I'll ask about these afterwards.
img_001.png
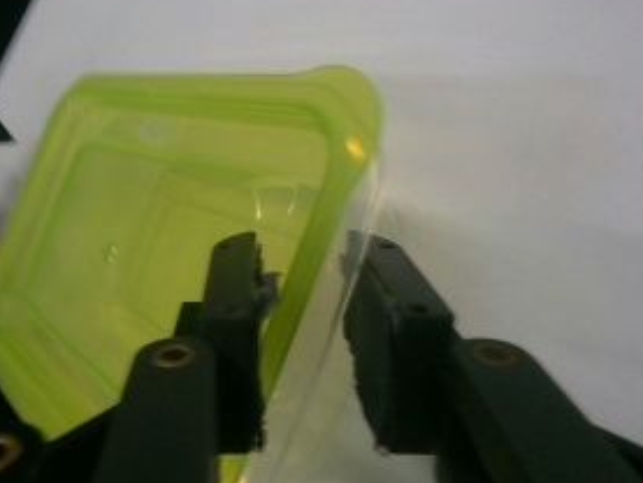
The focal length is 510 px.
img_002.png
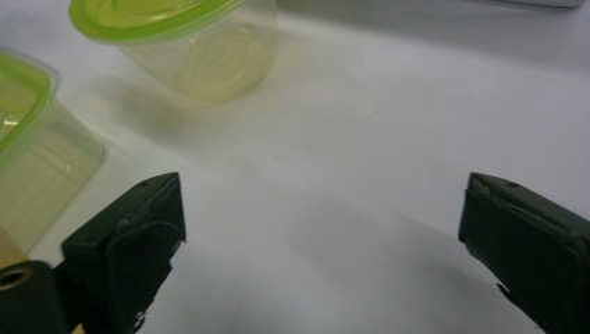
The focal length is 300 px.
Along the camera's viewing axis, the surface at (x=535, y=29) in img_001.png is fourteen centimetres out.
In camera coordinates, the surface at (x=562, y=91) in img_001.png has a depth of thirteen centimetres.
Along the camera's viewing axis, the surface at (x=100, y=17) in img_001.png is thirty-one centimetres out.
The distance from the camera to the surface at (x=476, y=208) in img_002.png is eight centimetres.
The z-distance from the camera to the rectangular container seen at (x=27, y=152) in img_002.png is twenty centimetres.
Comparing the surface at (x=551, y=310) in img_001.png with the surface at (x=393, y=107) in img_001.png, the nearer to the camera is the surface at (x=551, y=310) in img_001.png.
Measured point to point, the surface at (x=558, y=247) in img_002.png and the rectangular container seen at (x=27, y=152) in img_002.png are twenty-seven centimetres apart.
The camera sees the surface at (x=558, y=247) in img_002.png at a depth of six centimetres.
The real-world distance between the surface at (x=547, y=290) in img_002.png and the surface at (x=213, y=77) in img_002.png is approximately nineteen centimetres.
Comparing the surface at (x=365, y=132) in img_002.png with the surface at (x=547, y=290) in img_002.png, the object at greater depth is the surface at (x=365, y=132) in img_002.png.
